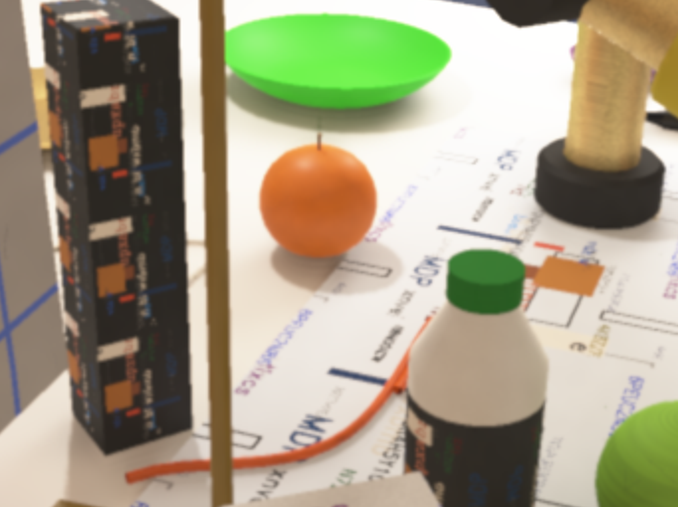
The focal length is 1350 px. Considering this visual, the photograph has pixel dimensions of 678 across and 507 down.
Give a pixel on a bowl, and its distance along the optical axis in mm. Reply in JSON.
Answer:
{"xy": [336, 58], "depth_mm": 1118}

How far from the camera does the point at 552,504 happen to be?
1.958 ft

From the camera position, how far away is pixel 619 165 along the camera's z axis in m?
0.847

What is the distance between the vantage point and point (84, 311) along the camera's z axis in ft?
1.990

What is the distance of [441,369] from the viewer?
1.673 feet

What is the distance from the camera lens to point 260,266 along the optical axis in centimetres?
79.8

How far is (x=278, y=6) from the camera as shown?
126.4cm

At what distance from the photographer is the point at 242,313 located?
74.8cm

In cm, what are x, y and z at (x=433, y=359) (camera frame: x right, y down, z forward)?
(3.6, 4.0, 51.3)

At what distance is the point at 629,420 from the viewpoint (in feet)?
1.812
